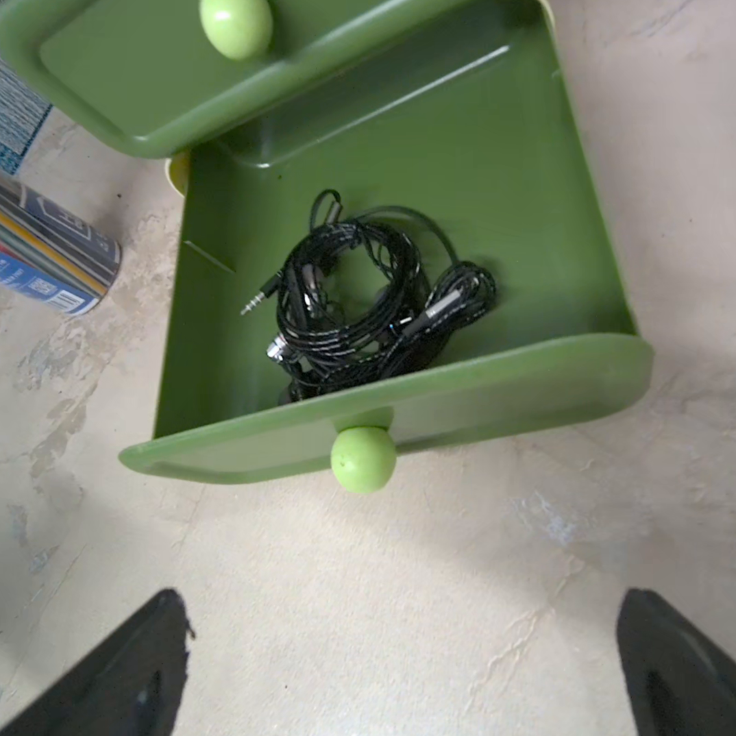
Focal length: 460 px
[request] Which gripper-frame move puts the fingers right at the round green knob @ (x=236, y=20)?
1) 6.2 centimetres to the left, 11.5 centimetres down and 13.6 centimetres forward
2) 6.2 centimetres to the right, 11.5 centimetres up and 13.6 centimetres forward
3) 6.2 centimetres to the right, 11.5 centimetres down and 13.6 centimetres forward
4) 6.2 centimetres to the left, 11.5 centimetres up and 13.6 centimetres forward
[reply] 4
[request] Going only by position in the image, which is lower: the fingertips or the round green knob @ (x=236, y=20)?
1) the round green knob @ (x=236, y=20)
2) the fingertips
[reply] 2
